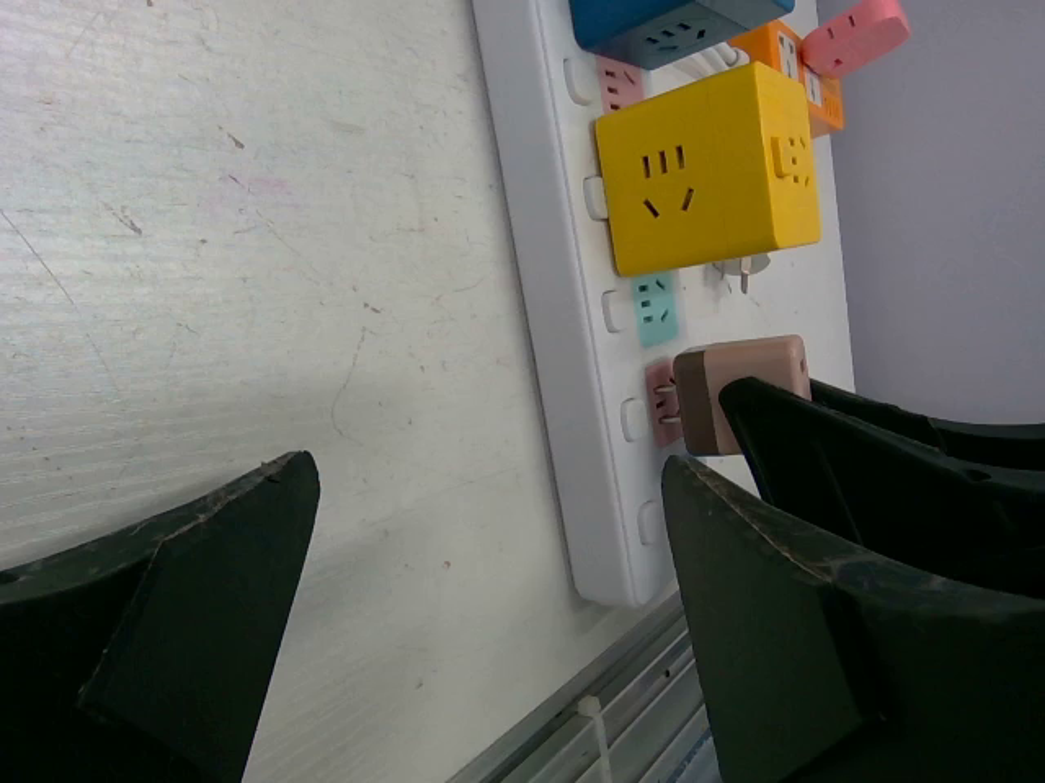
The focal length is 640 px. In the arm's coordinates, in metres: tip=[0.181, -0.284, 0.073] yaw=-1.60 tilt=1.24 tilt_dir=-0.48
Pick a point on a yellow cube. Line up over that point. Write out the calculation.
Yellow cube: pixel (709, 172)
Spot straight below the gripper: (341, 472)
Offset right in the image ≈ 0.082 m
Offset up in the image ≈ 0.098 m
Image right, in the arm's axes = (cos(yaw), sin(yaw)) = (cos(-1.60), sin(-1.60)) = (-0.029, -1.000)
Image up, in the arm's axes = (-sin(yaw), cos(yaw)) = (1.000, -0.029)
Move = offset right · image right + offset up · image up = 0.082 · (-0.029, -1.000) + 0.098 · (1.000, -0.029) = (0.096, -0.085) m
New position = tip + move = (0.181, -0.284) + (0.096, -0.085) = (0.277, -0.369) m
Length of the move = √(0.096² + (-0.085)²) = 0.128 m
Lined up already (within 0.02 m)? 0.128 ≥ 0.02, so no
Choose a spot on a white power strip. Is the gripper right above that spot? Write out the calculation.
White power strip: pixel (593, 359)
Spot straight below the gripper: (341, 472)
Offset right in the image ≈ 0.081 m
Offset up in the image ≈ 0.041 m
Image right, in the arm's axes = (cos(yaw), sin(yaw)) = (cos(-1.60), sin(-1.60)) = (-0.029, -1.000)
Image up, in the arm's axes = (-sin(yaw), cos(yaw)) = (1.000, -0.029)
Move = offset right · image right + offset up · image up = 0.081 · (-0.029, -1.000) + 0.041 · (1.000, -0.029) = (0.039, -0.082) m
New position = tip + move = (0.181, -0.284) + (0.039, -0.082) = (0.220, -0.366) m
Length of the move = √(0.039² + (-0.082)²) = 0.091 m
Lined up (within 0.02 m)? 0.091 ≥ 0.02, so no
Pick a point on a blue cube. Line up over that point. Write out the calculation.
Blue cube: pixel (647, 33)
Spot straight below the gripper: (341, 472)
Offset right in the image ≈ 0.072 m
Offset up in the image ≈ 0.150 m
Image right, in the arm's axes = (cos(yaw), sin(yaw)) = (cos(-1.60), sin(-1.60)) = (-0.029, -1.000)
Image up, in the arm's axes = (-sin(yaw), cos(yaw)) = (1.000, -0.029)
Move = offset right · image right + offset up · image up = 0.072 · (-0.029, -1.000) + 0.150 · (1.000, -0.029) = (0.148, -0.076) m
New position = tip + move = (0.181, -0.284) + (0.148, -0.076) = (0.329, -0.360) m
Length of the move = √(0.148² + (-0.076)²) = 0.166 m
Lined up already (within 0.02 m)? 0.166 ≥ 0.02, so no
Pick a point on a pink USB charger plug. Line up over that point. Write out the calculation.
Pink USB charger plug: pixel (872, 28)
Spot straight below the gripper: (341, 472)
Offset right in the image ≈ 0.309 m
Offset up in the image ≈ 0.278 m
Image right, in the arm's axes = (cos(yaw), sin(yaw)) = (cos(-1.60), sin(-1.60)) = (-0.029, -1.000)
Image up, in the arm's axes = (-sin(yaw), cos(yaw)) = (1.000, -0.029)
Move = offset right · image right + offset up · image up = 0.309 · (-0.029, -1.000) + 0.278 · (1.000, -0.029) = (0.269, -0.317) m
New position = tip + move = (0.181, -0.284) + (0.269, -0.317) = (0.450, -0.601) m
Length of the move = √(0.269² + (-0.317)²) = 0.416 m
Lined up already (within 0.02 m)? 0.416 ≥ 0.02, so no
